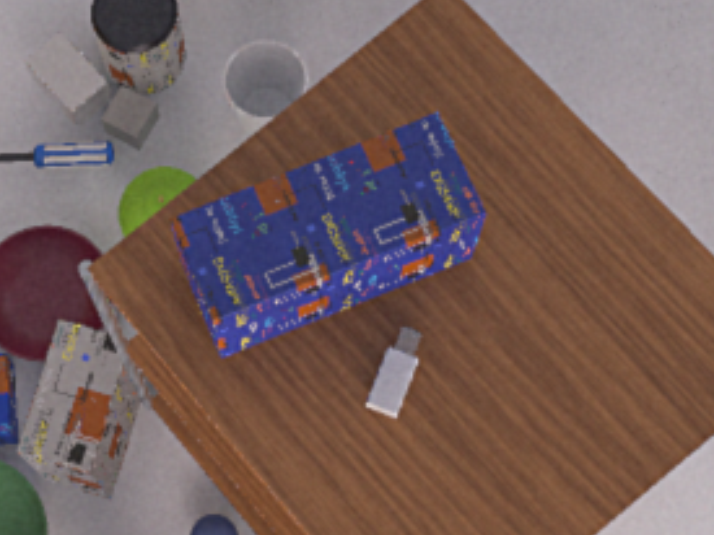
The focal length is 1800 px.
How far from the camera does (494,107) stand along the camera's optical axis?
1111 millimetres

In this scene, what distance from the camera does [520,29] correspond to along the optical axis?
5.311 ft

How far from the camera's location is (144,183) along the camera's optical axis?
1.503m

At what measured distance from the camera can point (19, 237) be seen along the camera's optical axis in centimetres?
153.2

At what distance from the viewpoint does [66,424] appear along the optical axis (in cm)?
135.7

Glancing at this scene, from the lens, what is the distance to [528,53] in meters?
1.613

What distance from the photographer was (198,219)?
988 mm

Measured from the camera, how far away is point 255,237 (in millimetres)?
987

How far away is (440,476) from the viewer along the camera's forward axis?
41.51 inches

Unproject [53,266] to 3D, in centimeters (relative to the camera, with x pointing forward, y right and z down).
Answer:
(154.9, -26.2, -0.1)
